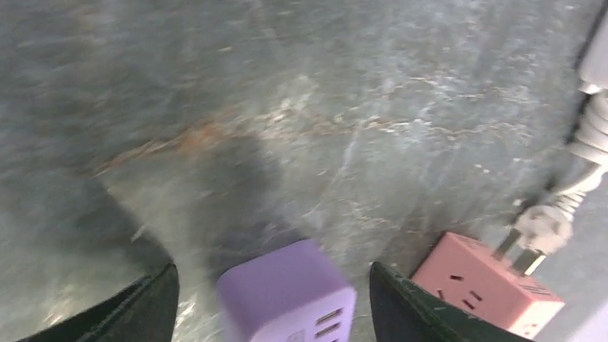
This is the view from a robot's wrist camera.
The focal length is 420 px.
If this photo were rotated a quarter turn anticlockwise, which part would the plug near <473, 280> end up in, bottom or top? top
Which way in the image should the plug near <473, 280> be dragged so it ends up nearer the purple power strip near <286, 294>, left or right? left
